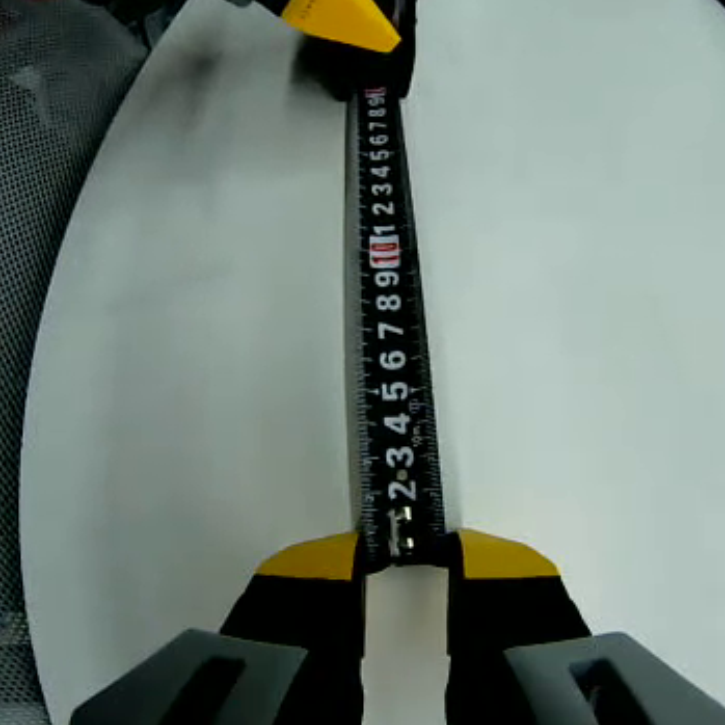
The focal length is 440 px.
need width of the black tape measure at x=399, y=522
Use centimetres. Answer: approx. 2.1 cm
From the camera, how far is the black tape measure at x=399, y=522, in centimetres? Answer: approx. 10.7 cm
